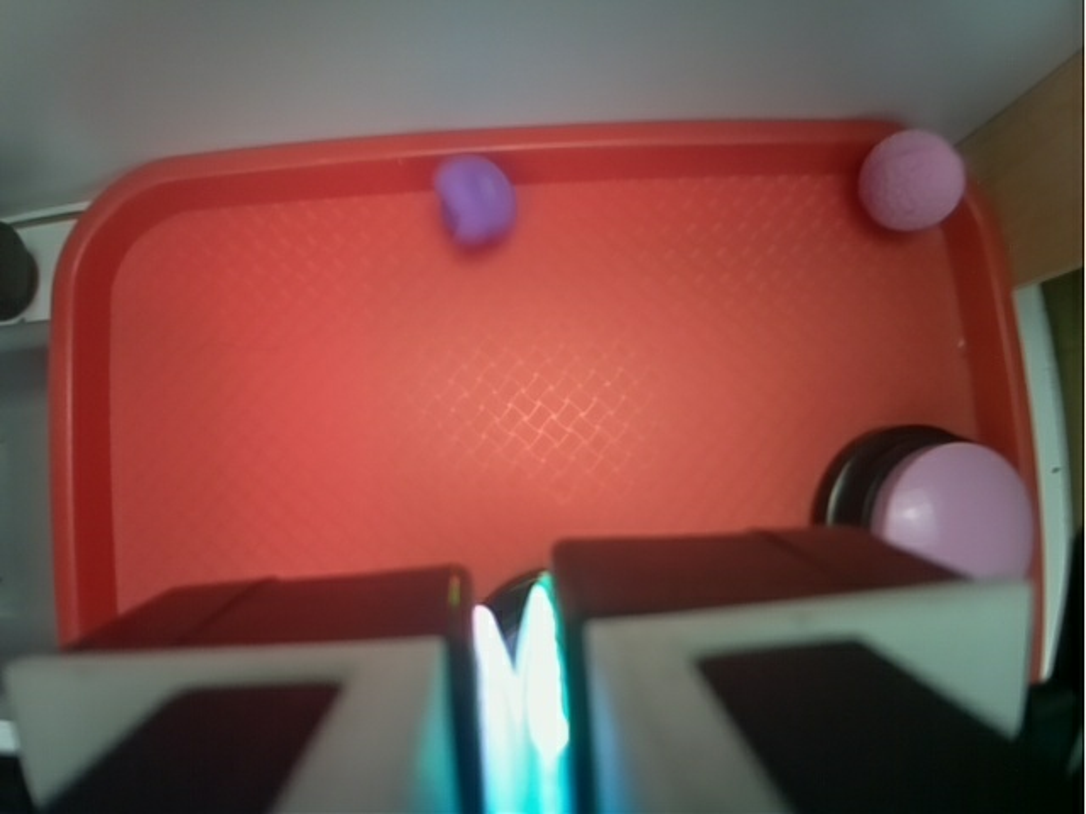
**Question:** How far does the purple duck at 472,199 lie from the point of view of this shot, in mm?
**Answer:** Approx. 219mm

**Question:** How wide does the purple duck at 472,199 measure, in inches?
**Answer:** Approx. 1.2in

